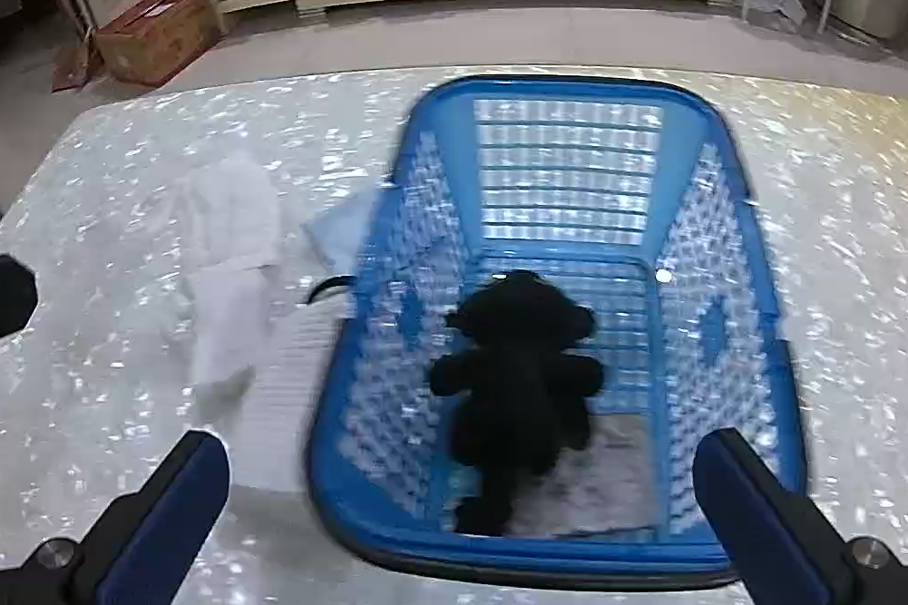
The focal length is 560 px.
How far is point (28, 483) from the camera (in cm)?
31.1
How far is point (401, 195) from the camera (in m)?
0.267
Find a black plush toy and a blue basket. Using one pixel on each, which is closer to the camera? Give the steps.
Black plush toy: pixel (527, 385), depth ~ 27.7 cm
Blue basket: pixel (612, 190), depth ~ 35.6 cm
Depths: 27.7 < 35.6
Closer to the camera: black plush toy
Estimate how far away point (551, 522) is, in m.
0.268
